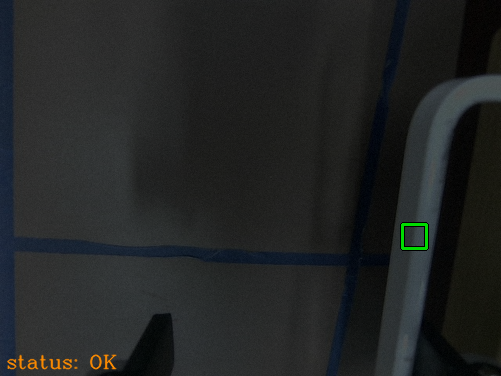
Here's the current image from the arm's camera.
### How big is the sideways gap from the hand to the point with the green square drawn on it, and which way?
2.2 in to the right

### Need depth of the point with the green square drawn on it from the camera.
6.0 in

